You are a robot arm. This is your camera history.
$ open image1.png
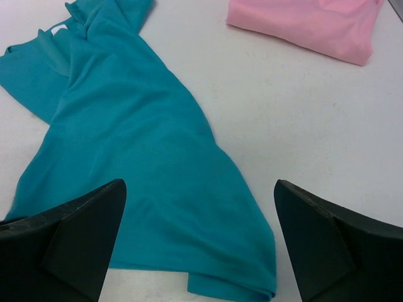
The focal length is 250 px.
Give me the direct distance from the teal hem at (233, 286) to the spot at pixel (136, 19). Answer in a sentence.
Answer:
The 3D distance between the teal hem at (233, 286) and the spot at pixel (136, 19) comes to 42.9 centimetres.
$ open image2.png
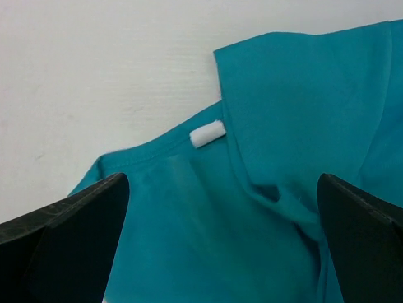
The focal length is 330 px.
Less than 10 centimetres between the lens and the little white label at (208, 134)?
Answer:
nope
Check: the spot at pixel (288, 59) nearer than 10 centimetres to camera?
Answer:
nope
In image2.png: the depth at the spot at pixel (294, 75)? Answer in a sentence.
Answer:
From the look of it, the spot at pixel (294, 75) is 23.7 centimetres from the camera.
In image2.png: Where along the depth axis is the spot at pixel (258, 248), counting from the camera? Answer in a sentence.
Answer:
From the lens, the spot at pixel (258, 248) is about 22.4 centimetres away.
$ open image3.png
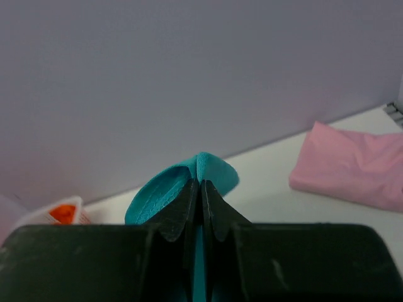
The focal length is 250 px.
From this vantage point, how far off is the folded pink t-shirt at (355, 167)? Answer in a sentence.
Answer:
The image puts the folded pink t-shirt at (355, 167) at a depth of 55.0 centimetres.
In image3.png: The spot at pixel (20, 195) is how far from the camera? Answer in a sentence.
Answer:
The spot at pixel (20, 195) lies at roughly 80.9 centimetres from the camera.
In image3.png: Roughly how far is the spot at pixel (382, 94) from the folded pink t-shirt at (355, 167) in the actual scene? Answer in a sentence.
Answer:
Measured in 3D, the distance from the spot at pixel (382, 94) to the folded pink t-shirt at (355, 167) is 23.6 centimetres.
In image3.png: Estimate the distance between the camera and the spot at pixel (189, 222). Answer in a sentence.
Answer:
The camera is separated from the spot at pixel (189, 222) by 8.7 centimetres.
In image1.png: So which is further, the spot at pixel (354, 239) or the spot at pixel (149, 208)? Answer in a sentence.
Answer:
Of the spot at pixel (354, 239) and the spot at pixel (149, 208), the one with the larger depth is the spot at pixel (149, 208).
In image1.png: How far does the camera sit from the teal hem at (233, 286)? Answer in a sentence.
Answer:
Along the camera's viewing axis, the teal hem at (233, 286) is 28.4 centimetres out.
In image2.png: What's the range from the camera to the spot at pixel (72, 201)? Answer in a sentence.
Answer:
The spot at pixel (72, 201) sits 11.0 centimetres from the camera.
